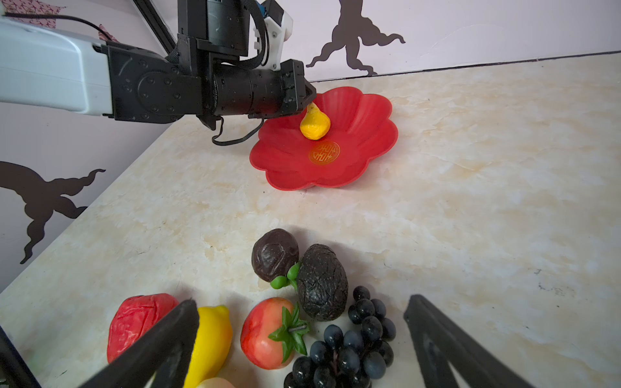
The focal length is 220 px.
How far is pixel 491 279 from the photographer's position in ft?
0.745

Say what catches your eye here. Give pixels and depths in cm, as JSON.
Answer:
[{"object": "yellow pear", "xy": [314, 123], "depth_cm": 40.6}, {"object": "fruit bowl", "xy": [369, 134], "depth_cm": 38.7}]

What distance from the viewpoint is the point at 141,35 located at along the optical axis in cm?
65.8

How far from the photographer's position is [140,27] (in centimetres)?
65.4

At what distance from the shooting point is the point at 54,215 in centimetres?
54.0

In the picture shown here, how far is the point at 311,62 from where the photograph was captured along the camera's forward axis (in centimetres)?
61.1

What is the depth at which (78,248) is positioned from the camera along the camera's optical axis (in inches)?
17.78

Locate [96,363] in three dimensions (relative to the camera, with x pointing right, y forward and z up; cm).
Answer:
(-27.6, 29.2, -22.2)

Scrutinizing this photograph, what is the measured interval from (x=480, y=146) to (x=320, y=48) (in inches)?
17.33

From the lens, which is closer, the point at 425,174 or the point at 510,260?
the point at 510,260

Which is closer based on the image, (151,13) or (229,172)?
(229,172)

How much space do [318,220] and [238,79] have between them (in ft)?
0.682

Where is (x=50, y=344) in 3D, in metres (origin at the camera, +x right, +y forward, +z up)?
(-0.381, 0.329, -0.224)

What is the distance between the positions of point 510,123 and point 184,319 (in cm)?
47.1

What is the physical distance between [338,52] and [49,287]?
2.540ft

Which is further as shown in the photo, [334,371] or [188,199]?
[188,199]

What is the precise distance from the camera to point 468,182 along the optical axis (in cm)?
29.9

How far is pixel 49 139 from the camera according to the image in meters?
0.518
